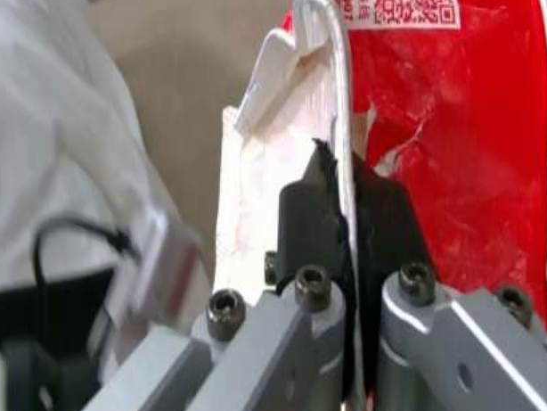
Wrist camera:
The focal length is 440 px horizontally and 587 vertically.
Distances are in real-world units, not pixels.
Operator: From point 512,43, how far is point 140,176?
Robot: From point 512,43 to point 140,176 it is 49.5 cm.
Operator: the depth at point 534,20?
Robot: Relative to the camera, point 534,20 sits at a depth of 16.0 cm.
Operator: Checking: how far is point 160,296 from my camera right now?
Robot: The distance from the camera to point 160,296 is 22.0 cm.
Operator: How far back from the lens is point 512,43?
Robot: Point 512,43 has a depth from the camera of 15.9 cm.
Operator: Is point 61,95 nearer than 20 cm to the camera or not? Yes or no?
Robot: No.
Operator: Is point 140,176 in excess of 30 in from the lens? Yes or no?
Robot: No.
